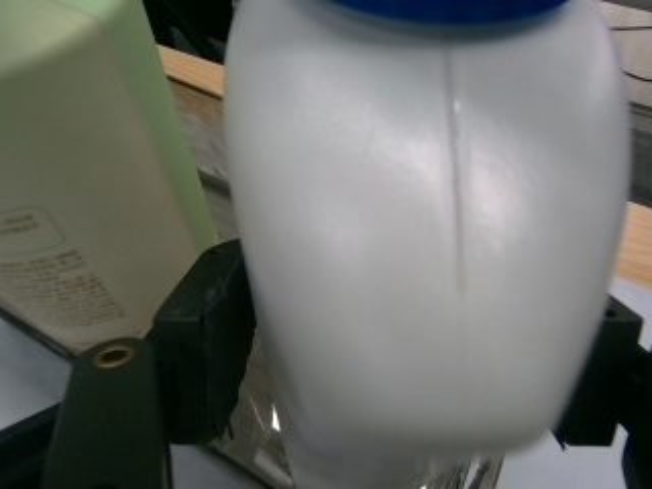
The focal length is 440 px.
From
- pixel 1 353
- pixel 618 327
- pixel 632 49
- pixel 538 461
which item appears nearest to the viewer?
pixel 618 327

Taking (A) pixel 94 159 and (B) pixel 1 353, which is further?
(B) pixel 1 353

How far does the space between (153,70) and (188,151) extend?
0.035 metres

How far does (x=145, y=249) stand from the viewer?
137mm

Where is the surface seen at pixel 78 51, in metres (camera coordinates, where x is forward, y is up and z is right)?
(0.091, 0.040, -0.051)

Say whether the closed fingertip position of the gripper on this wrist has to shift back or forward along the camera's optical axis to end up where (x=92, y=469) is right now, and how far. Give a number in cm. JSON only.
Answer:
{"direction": "back", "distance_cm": 6.3}

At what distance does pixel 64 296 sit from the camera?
0.440ft

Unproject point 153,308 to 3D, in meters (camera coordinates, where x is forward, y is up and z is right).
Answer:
(0.156, -0.023, -0.060)

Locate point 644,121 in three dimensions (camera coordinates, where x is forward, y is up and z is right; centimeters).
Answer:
(133.2, 37.9, 98.0)

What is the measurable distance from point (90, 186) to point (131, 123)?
19 millimetres

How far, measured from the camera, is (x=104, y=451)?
0.052m

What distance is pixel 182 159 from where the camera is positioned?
138 mm

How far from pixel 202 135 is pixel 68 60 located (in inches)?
8.02

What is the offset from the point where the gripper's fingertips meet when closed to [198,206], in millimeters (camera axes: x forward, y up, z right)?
(46, 20, -56)

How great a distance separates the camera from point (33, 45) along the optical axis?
8.6 cm

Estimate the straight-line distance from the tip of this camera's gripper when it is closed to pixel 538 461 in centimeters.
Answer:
16.5

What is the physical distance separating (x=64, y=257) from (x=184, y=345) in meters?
0.072

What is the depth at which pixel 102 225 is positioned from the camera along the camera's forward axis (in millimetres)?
120

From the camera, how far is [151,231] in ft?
0.441

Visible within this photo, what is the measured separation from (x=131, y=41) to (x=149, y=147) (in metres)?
0.027

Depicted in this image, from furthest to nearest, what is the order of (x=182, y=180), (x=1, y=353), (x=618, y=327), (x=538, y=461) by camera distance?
(x=1, y=353) > (x=538, y=461) > (x=182, y=180) > (x=618, y=327)

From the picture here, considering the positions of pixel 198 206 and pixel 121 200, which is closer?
pixel 121 200

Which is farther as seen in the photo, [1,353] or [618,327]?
[1,353]

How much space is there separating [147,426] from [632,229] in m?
0.358

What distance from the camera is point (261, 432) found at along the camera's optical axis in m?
0.217

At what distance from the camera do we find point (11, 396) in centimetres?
23.1

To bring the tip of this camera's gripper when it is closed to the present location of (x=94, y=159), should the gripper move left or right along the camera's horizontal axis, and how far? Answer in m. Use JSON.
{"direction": "left", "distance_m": 0.066}
